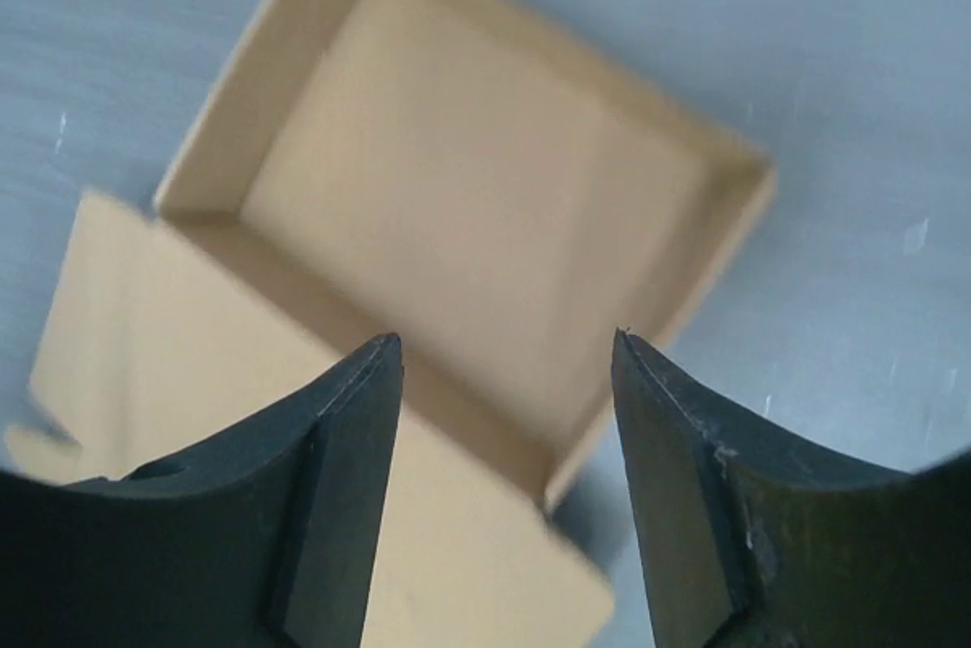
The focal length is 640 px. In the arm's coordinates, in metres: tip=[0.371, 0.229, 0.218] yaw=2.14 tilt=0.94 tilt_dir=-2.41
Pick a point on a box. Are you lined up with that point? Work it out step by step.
Box: pixel (409, 161)
Spot straight below the gripper: (589, 315)
Offset right in the picture ≈ -0.103 m
Offset up in the picture ≈ 0.089 m
Picture right, in the arm's axes = (cos(yaw), sin(yaw)) = (cos(2.14), sin(2.14)) = (-0.539, 0.842)
Picture up, in the arm's axes = (-sin(yaw), cos(yaw)) = (-0.842, -0.539)
Move = offset right × picture right + offset up × picture up = -0.103 × (-0.539, 0.842) + 0.089 × (-0.842, -0.539) = (-0.019, -0.135) m
Goal = tip + move = (0.371, 0.229) + (-0.019, -0.135) = (0.352, 0.094) m
Length of the move = √((-0.019)² + (-0.135)²) = 0.136 m
Lined up (within 0.02 m)? 0.136 ≥ 0.02, so no
